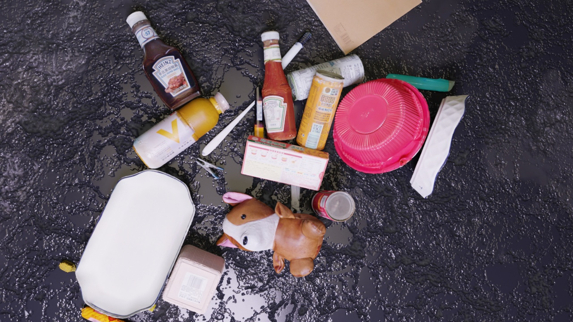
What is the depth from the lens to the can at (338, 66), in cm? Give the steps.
Edges: (290, 87), (363, 65)
True size across the view ≈ 15.1 cm
Apparent size = √((363 − 290)² + (87 − 65)²) = 76 px
Focal length ≈ 410 px
Depth = focal length × true size ÷ apparent size = 410 × 15.1 ÷ 76 = 81.5 cm
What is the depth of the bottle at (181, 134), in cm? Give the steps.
Edges: (140, 158), (225, 98)
True size across the view ≈ 19.5 cm
Apparent size = √((225 − 140)² + (158 − 98)²) = 104 px
Depth = focal length × true size ÷ apparent size = 410 × 19.5 ÷ 104 = 76.9 cm
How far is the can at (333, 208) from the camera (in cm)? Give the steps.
Edges: (311, 206), (355, 206)
True size across the view ≈ 8.2 cm
Apparent size = 355 − 311 = 44 px
Depth = focal length × true size ÷ apparent size = 410 × 8.2 ÷ 44 = 76.4 cm
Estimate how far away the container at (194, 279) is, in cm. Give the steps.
Edges: (205, 251), (182, 307)
True size across the view ≈ 11.1 cm
Apparent size = √((205 − 182)² + (307 − 251)²) = 61 px
Depth = focal length × true size ÷ apparent size = 410 × 11.1 ÷ 61 = 74.6 cm
